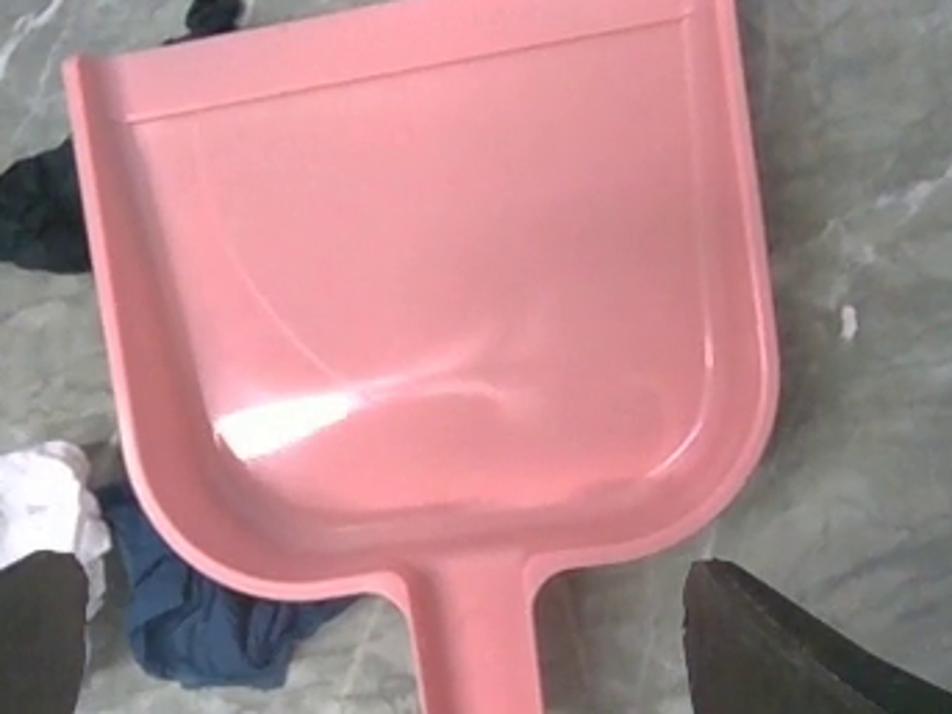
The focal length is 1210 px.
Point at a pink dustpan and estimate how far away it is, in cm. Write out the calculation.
Location: (423, 198)
Opposite edges: (155, 520), (769, 420)
Size in pixels = √((769 - 155)² + (520 - 420)²) = 622 px
True size ≈ 13.0 cm
Distance from the camera = focal length × true size / size in pixels = 1210 × 13.0 / 622 = 25.3 cm
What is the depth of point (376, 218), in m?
0.272
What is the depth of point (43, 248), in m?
0.279
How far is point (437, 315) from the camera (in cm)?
27.5
